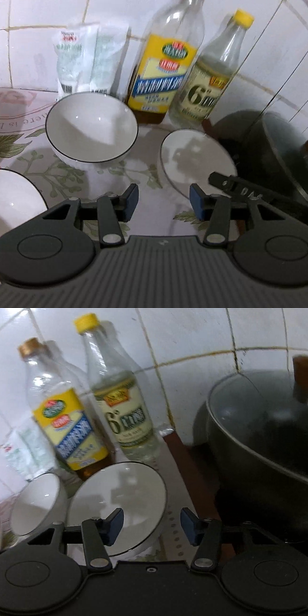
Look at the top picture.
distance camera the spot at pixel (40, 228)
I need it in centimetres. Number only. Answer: 6.2
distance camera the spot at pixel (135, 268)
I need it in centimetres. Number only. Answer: 4.9
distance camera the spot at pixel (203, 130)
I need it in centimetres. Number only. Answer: 37.1
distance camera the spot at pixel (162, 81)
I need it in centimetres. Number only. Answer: 25.2
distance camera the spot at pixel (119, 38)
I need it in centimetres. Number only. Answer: 22.5
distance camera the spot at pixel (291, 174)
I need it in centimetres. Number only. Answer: 21.4
